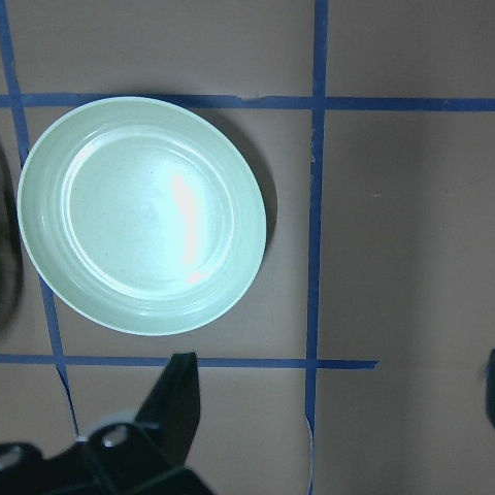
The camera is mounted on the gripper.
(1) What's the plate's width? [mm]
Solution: 195 mm
